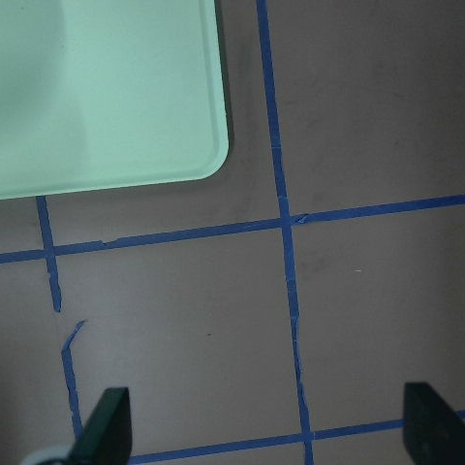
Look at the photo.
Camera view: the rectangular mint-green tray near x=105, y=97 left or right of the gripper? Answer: left
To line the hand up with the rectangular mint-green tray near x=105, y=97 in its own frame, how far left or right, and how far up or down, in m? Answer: 0.138 metres to the left, then 0.162 metres up
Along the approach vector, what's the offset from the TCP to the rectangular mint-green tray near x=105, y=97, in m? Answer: roughly 0.298 metres
